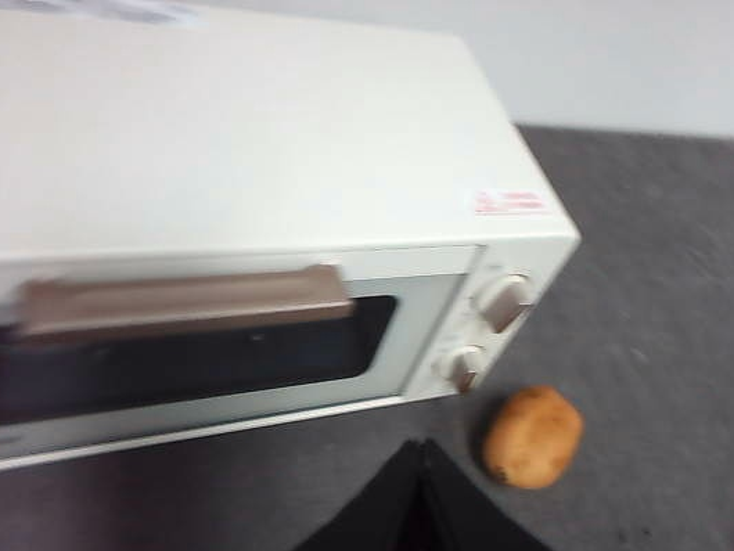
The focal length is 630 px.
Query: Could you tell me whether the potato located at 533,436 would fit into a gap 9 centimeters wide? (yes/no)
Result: yes
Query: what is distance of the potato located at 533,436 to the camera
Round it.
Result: 46 centimeters
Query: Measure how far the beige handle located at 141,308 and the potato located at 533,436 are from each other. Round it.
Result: 29 centimeters
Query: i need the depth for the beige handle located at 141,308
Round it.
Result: 27 centimeters
